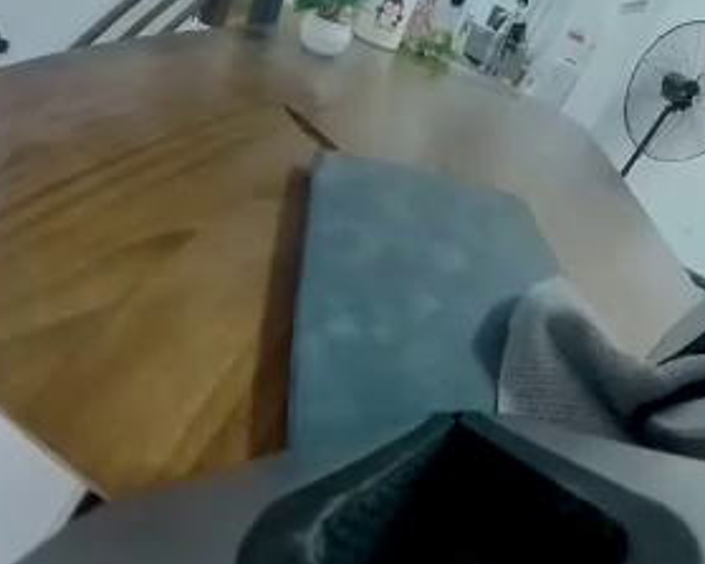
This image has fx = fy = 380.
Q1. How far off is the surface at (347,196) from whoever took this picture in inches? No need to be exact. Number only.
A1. 8

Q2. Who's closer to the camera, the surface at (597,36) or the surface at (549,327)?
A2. surface at (549,327)

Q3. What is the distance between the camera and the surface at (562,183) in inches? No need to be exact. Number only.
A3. 14

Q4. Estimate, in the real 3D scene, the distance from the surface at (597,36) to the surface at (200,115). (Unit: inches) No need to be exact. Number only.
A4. 129

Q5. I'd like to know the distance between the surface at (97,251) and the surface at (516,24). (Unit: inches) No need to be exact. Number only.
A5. 170

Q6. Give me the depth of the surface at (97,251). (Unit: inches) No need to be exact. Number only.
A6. 6

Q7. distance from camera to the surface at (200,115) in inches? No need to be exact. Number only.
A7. 9

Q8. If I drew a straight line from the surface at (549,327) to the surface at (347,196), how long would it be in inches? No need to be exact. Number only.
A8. 5

